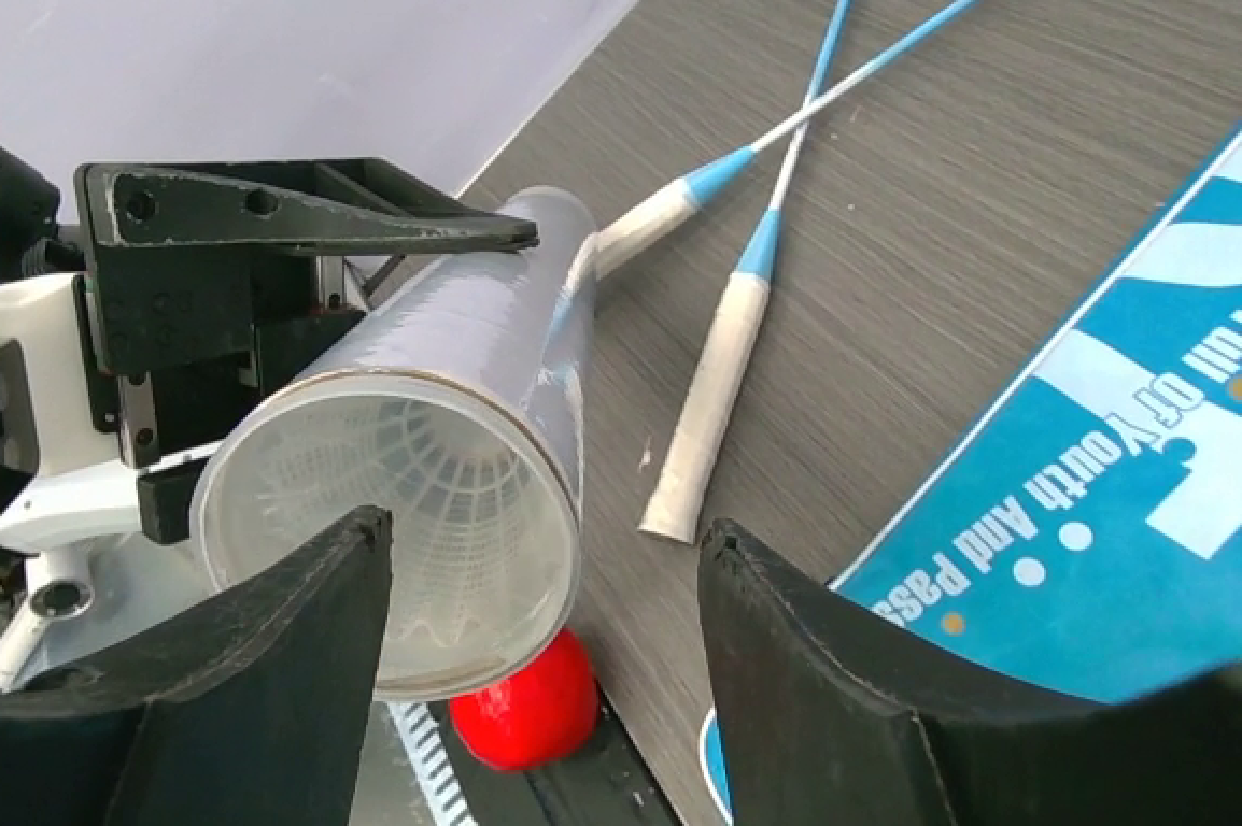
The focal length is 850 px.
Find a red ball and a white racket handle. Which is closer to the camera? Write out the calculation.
Red ball: pixel (532, 719), depth ≈ 41.0 cm
White racket handle: pixel (674, 504), depth ≈ 45.5 cm
Compare the depths: 41.0 < 45.5
Closer to the camera: red ball
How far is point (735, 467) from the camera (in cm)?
46.7
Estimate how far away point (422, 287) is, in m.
0.214
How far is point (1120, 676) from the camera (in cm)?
32.2
